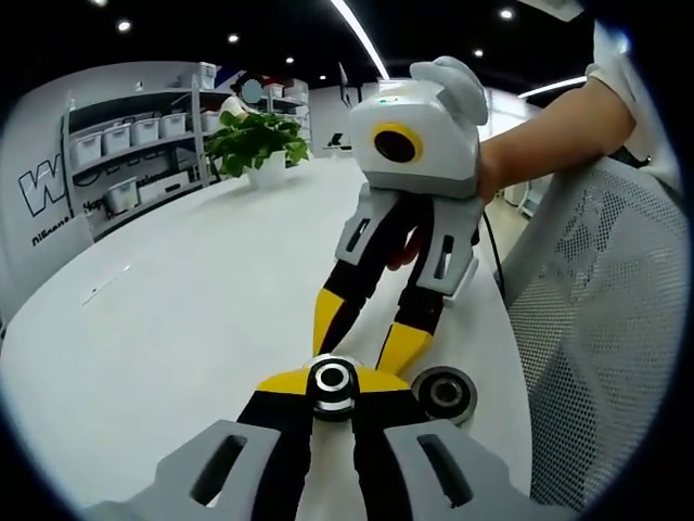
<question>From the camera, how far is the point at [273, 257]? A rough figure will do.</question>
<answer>0.29 metres.</answer>
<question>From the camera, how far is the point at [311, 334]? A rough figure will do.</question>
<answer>0.18 metres.</answer>
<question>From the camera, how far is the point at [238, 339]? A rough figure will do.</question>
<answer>0.17 metres.</answer>
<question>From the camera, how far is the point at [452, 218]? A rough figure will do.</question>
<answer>0.12 metres.</answer>
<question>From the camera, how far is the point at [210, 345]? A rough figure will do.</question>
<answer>0.16 metres.</answer>
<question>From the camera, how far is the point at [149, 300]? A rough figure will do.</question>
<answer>0.22 metres.</answer>
